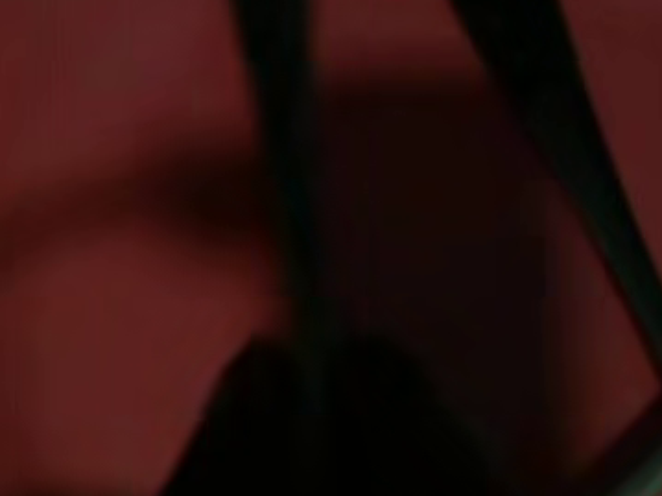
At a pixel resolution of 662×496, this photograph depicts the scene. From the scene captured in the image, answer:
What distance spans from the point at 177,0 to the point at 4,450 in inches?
3.21

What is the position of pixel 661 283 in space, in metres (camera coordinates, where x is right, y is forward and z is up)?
(0.053, 0.126, -0.006)

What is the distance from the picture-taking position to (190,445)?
81 millimetres

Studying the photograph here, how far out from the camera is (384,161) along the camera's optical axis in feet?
0.43

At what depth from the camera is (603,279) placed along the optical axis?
0.13m

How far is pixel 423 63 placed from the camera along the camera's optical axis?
13.7cm

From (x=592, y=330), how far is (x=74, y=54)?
9.8cm

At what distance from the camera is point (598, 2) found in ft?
0.46

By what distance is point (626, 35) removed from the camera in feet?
0.45

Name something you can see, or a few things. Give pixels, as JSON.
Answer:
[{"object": "spoon handle", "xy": [271, 102]}]

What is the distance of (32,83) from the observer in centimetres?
12.5

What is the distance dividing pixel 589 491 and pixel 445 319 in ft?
0.11

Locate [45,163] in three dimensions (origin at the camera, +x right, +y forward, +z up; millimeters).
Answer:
(-49, 124, 14)

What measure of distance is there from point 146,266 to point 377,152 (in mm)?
44

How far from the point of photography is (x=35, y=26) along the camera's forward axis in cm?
12.5
